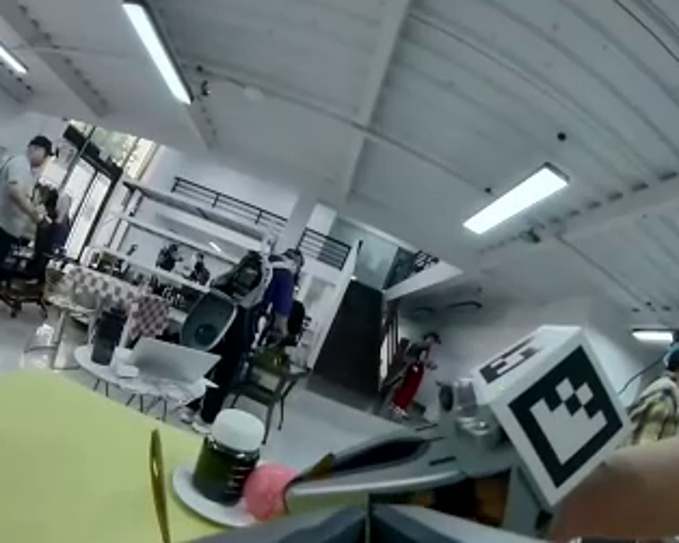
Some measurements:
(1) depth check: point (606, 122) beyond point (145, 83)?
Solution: Nope
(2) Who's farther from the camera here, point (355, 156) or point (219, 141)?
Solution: Point (219, 141)
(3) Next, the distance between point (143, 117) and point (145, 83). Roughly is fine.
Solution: 84 cm
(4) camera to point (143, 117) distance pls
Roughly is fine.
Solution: 370 cm
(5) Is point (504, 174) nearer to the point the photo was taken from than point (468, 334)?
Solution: Yep
